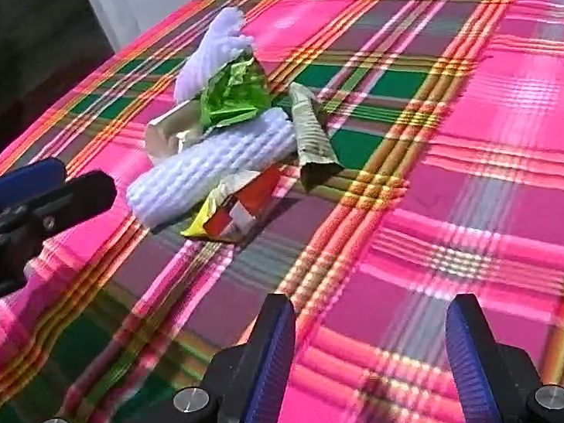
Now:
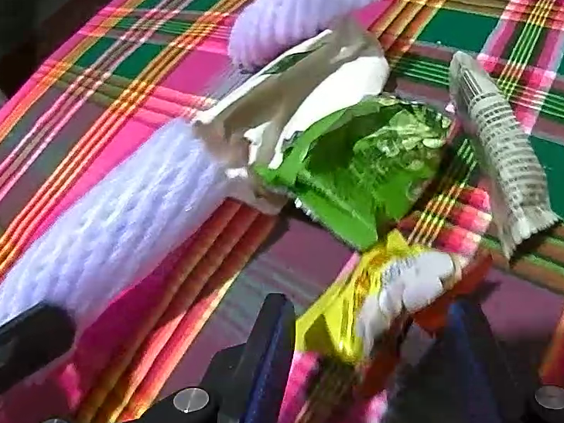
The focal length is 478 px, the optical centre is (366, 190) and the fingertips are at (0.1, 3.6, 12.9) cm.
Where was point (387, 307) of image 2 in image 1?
[224, 191]
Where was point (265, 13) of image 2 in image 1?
[192, 69]
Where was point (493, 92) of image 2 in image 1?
[305, 99]
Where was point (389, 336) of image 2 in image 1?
[223, 204]
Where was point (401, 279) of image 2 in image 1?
[233, 182]
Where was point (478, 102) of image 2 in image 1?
[295, 105]
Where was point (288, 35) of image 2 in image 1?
[203, 80]
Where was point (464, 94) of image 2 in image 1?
[291, 105]
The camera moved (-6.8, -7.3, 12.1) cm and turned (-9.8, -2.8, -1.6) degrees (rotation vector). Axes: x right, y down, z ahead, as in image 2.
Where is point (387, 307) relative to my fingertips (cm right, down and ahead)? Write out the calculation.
In image 1: (224, 191)
Lens distortion: small
Corrected for the turn = (224, 191) rotated by (9.8, 2.8, 1.6) degrees = (248, 105)
Disparity in y = 105 - 307 = -202 px
Pixels from centre = 105 - 190 = -85 px
Depth = (focal length * move down - pixels from centre * move ahead) / disparity = (478 * (-7.3) - (-85) * 12.1) / (-202) = (-3489.4 - (-1028.5)) / (-202) = -2460.9 / (-202) = 12.2 cm
Right of the camera = (x - centre x) * depth / focal length = (387 - 366) * 12.2 / 478 = 0.5 cm
Down from the camera = (y - centre y) * depth / focal length = (307 - 190) * 12.2 / 478 = 3.0 cm
From the fingertips = (right, down, depth) - fingertips = (0.5, 3.0, 12.2) - (0.1, 3.6, 12.9) = (0.4, -0.6, -0.7) cm
Between the fingers? yes
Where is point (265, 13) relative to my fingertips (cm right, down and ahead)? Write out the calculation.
In image 1: (192, 69)
Lens distortion: too large to triangulate
Estimated depth: about 20.1 cm
Right of the camera: about -4.5 cm
Down from the camera: about -8.0 cm
From the fingertips = (right, down, depth) - fingertips = (-4.5, -8.0, 20.1) - (0.1, 3.6, 12.9) = (-4.6, -11.6, 7.2) cm
Between the fingers? no
